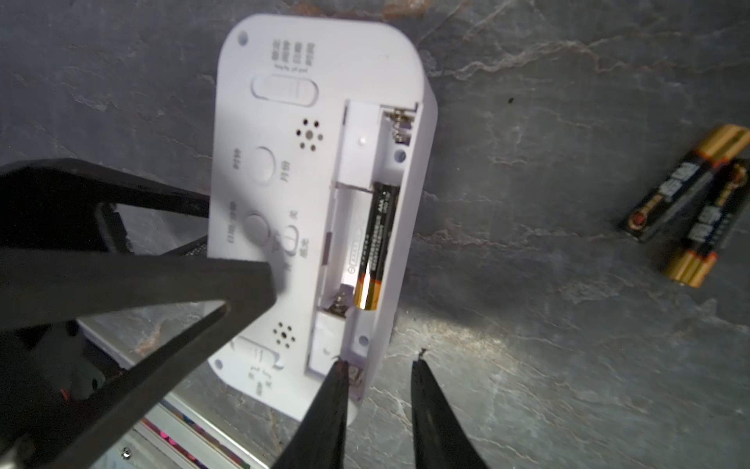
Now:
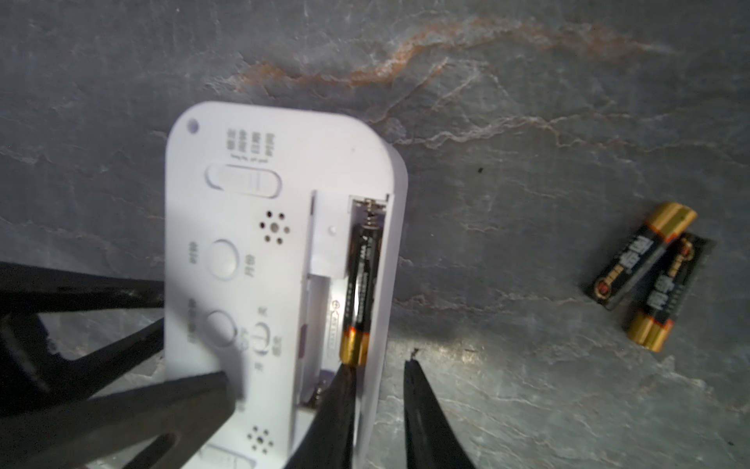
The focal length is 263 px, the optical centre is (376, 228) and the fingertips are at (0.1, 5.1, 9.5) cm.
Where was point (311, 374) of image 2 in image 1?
[333, 284]
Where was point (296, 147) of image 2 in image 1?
[334, 55]
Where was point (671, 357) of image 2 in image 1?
[712, 300]
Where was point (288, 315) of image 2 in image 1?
[316, 219]
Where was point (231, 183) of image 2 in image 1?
[273, 93]
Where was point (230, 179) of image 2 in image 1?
[273, 89]
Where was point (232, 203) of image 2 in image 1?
[273, 111]
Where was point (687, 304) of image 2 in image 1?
[734, 239]
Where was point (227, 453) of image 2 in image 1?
[255, 345]
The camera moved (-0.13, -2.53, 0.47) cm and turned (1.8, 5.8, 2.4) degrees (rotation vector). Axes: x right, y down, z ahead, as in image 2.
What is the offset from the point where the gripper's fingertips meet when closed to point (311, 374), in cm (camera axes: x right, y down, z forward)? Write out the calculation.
In image 1: (333, 284)
Lens distortion: small
Corrected for the turn = (333, 284) rotated by (-1.8, -5.8, -2.4) degrees = (307, 296)
Disparity in y = 296 - 374 = -78 px
Pixels from centre = 296 - 228 = 68 px
Depth = (focal length * move down - pixels from centre * move ahead) / disparity = (263 * (-2.53) - 68 * 0.47) / (-78) = (-665.39 - 31.96) / (-78) = -697.35 / (-78) = 8.9 cm
Right of the camera ≈ -2.2 cm
Down from the camera ≈ 4.6 cm
Offset = (right, down, depth) - fingertips = (-2.2, 4.6, 8.9) - (0.1, 5.1, 9.5) = (-2.3, -0.5, -0.6) cm
Between the fingers? maybe
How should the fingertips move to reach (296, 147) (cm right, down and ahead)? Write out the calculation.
In image 1: (334, 55)
Lens distortion: small, but non-square pixels can throw off triangulation
Depth by eye ≈ 7.5 cm
Right of the camera = (x - centre x) * depth / focal length = (296 - 376) * 7.5 / 263 = -2.3 cm
Down from the camera = (y - centre y) * depth / focal length = (147 - 228) * 7.5 / 263 = -2.3 cm
Offset = (right, down, depth) - fingertips = (-2.3, -2.3, 7.5) - (0.1, 5.1, 9.5) = (-2.4, -7.4, -2.0) cm
Between the fingers? no
